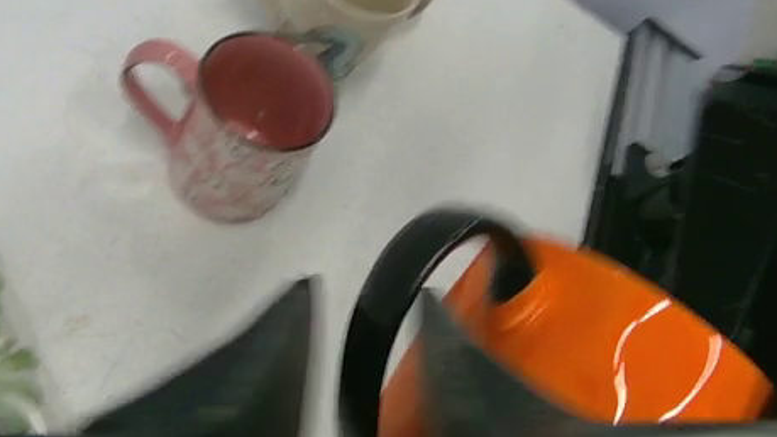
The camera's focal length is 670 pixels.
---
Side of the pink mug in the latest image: left.
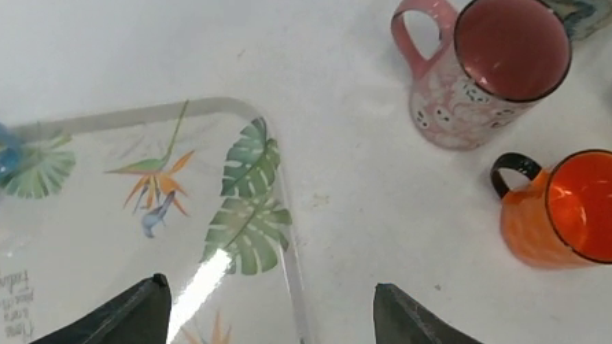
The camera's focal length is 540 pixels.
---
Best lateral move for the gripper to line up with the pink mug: right.
